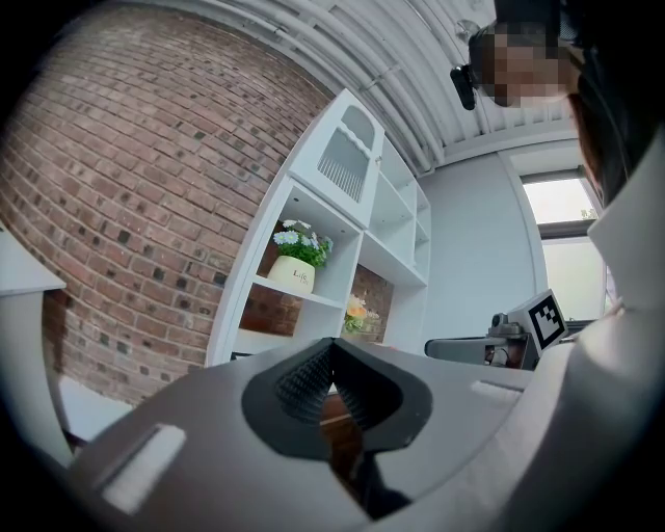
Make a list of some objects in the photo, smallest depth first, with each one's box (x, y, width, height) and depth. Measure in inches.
- white flower pot: [268, 256, 47, 38], 15.3 in
- white shelf cabinet: [207, 90, 224, 276], 17.7 in
- orange flower bouquet: [344, 294, 35, 38], 19.9 in

